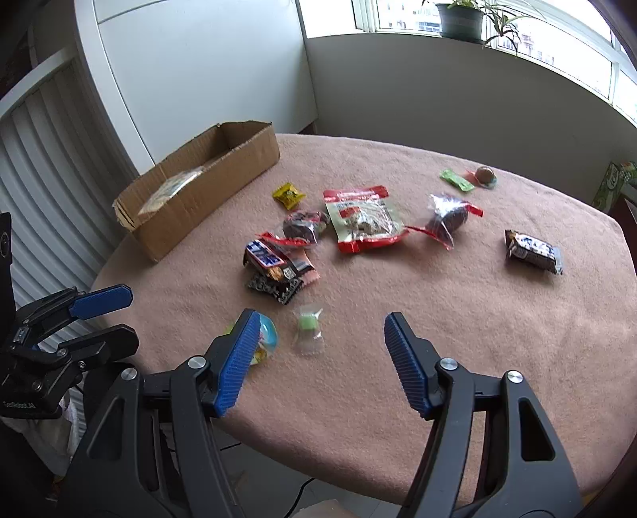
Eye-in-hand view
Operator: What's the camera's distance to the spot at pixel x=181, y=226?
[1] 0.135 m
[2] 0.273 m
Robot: 2
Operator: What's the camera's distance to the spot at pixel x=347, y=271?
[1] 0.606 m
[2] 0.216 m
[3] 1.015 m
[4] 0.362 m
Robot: 2
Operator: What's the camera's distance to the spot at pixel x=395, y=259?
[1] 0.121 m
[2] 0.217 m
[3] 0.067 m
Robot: 2
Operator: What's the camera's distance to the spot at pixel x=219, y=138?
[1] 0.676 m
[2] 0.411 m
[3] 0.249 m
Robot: 2
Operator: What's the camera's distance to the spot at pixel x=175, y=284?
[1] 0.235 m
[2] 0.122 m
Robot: 1
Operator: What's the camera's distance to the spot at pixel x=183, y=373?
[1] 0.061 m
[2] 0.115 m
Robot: 1
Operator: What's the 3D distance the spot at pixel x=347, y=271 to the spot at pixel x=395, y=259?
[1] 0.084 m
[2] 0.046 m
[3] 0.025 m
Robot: 2
